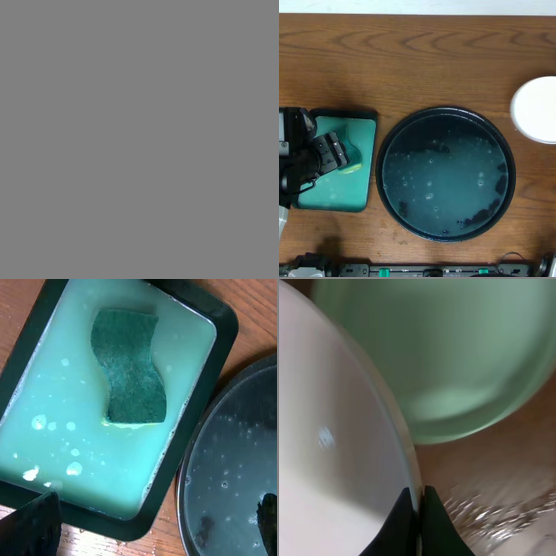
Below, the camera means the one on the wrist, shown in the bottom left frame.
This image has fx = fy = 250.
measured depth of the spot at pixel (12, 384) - 25.6cm
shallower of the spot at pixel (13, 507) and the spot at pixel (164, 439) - The spot at pixel (13, 507)
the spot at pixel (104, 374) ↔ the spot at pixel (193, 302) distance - 12.8cm
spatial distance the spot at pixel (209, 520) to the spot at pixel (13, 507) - 22.4cm
